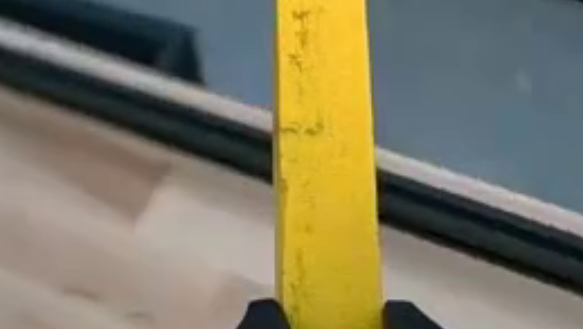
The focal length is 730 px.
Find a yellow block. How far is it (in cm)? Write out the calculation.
Location: (327, 201)
Edges: (275, 197), (374, 194)
Size in pixels = sqrt((374 - 275)^2 + (197 - 194)^2) = 99 px
Real size ≈ 1.5 cm
Distance = focal length * real size / size in pixels = 730 * 1.5 / 99 = 11.1 cm
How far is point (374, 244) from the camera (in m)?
0.108
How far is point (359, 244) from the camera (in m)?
0.108
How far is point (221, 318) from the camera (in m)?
0.351
